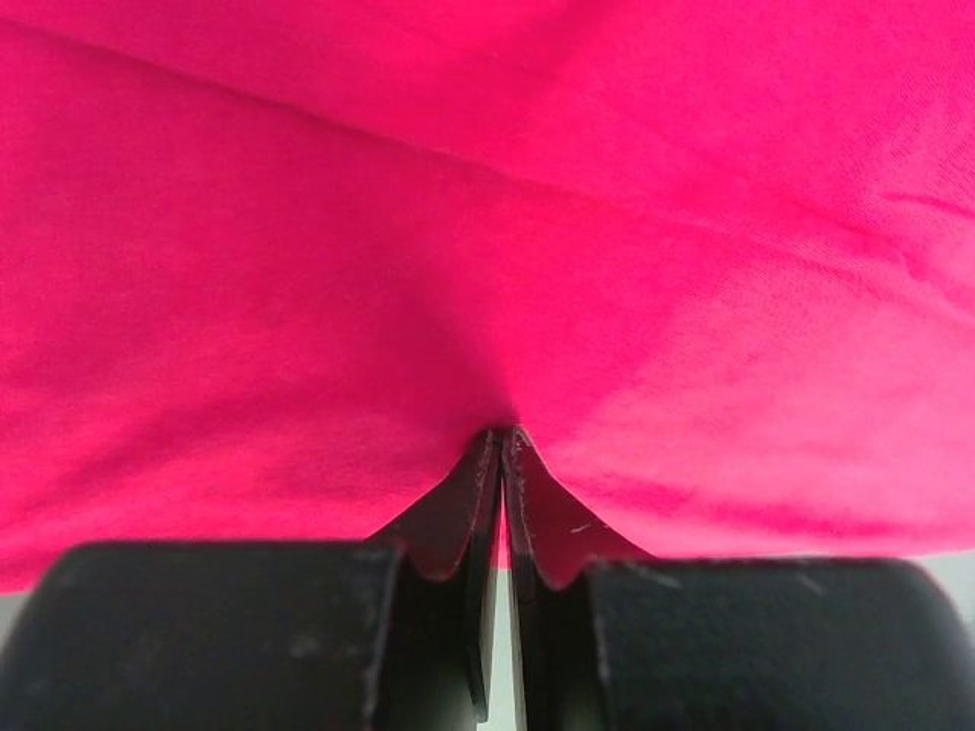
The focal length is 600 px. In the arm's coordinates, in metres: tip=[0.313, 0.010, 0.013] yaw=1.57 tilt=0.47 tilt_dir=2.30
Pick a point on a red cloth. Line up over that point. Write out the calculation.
Red cloth: at (323, 236)
Spot straight below the gripper: (498, 442)
Gap right in the picture ≈ -0.034 m
Gap up in the picture ≈ 0.059 m
Picture right, in the arm's axes = (cos(yaw), sin(yaw)) = (cos(1.57), sin(1.57)) = (0.001, 1.000)
Picture up, in the arm's axes = (-sin(yaw), cos(yaw)) = (-1.000, 0.001)
Move = gap right · picture right + gap up · picture up = -0.034 · (0.001, 1.000) + 0.059 · (-1.000, 0.001) = (-0.059, -0.034) m
Goal = tip + move = (0.313, 0.010) + (-0.059, -0.034) = (0.254, -0.024) m
Length of the move = √((-0.059)² + (-0.034)²) = 0.068 m
Lined up before moving (within 0.02 m)? 0.068 ≥ 0.02, so no
